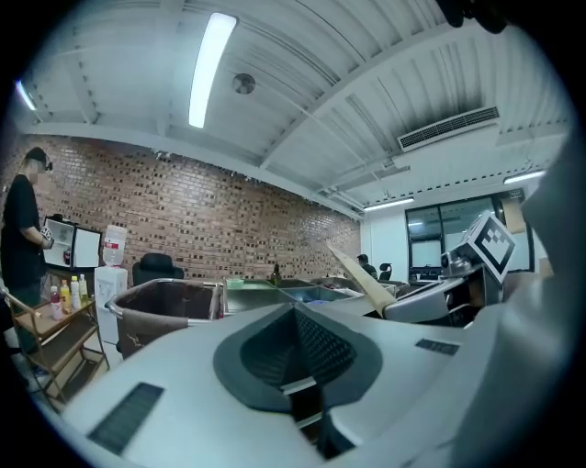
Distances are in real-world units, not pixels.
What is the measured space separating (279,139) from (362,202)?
4316 millimetres

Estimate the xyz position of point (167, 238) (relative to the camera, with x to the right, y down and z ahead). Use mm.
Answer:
(-2217, 74, 1979)

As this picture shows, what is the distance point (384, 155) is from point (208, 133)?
4.021 metres

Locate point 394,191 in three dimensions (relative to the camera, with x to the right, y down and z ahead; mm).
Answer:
(3684, -1560, 4257)

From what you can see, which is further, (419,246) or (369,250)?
(369,250)

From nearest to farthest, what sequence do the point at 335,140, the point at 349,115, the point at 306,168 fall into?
1. the point at 349,115
2. the point at 335,140
3. the point at 306,168

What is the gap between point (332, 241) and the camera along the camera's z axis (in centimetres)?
471.1

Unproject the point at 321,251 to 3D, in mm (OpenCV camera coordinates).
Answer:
(881, 566, 4295)

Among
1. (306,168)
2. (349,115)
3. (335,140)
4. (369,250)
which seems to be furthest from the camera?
(369,250)

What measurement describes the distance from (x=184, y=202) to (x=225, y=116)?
183.7 centimetres

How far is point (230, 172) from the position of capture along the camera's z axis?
2.817 metres

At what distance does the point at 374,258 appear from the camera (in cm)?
534.3

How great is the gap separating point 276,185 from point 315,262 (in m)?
2.492

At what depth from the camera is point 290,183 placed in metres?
3.791

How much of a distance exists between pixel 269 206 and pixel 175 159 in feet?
7.649

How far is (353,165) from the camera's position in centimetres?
329.4

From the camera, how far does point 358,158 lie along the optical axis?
8.482ft

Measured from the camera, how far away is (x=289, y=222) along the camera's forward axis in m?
3.646

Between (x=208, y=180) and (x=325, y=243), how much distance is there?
3702mm

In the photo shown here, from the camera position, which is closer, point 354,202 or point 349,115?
point 349,115

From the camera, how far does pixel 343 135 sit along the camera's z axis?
7.799 feet

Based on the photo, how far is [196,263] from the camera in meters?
2.227
